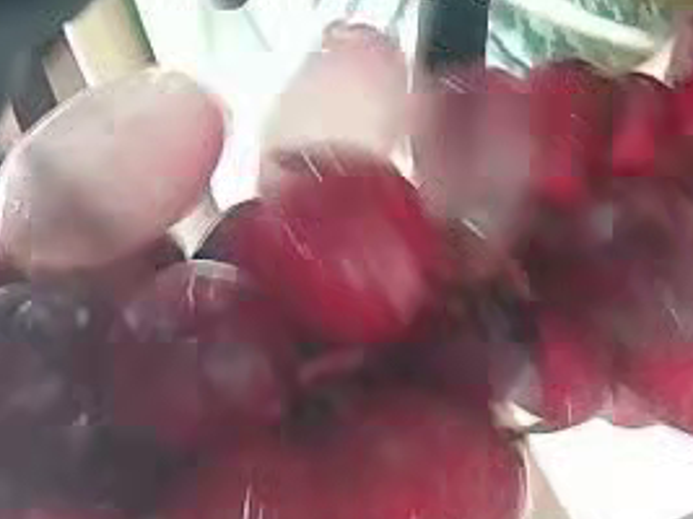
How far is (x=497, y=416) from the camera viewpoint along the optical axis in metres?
0.099

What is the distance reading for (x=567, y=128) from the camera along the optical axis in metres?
0.124

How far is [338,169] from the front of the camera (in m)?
0.102

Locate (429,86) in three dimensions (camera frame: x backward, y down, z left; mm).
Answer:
(-128, -28, -13)

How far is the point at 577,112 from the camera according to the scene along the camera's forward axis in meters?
0.125

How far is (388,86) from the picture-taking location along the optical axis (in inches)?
5.06

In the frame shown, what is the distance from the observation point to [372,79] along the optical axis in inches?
5.07

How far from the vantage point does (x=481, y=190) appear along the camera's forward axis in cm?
12.2

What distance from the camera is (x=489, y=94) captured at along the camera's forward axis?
0.126 m

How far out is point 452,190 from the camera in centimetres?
12.2
